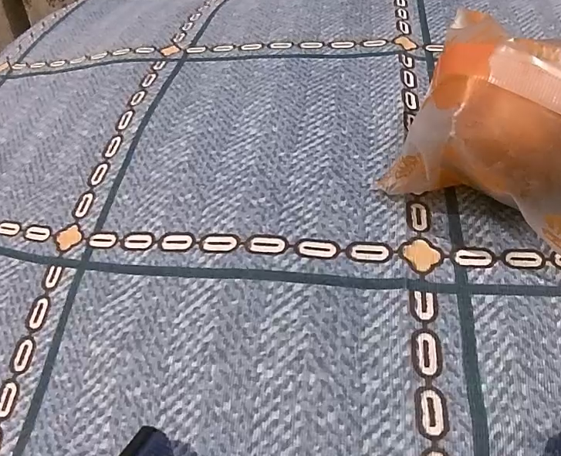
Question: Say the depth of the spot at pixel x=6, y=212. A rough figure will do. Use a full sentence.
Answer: The distance between the camera and the spot at pixel x=6, y=212 comes out to 18 centimeters.

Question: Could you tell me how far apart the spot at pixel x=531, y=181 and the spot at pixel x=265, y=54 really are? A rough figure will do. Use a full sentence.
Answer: Going straight from the spot at pixel x=531, y=181 to the spot at pixel x=265, y=54 covers 16 centimeters.

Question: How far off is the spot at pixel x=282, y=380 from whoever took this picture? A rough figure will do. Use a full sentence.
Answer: The spot at pixel x=282, y=380 appears at a camera distance of 12 centimeters.

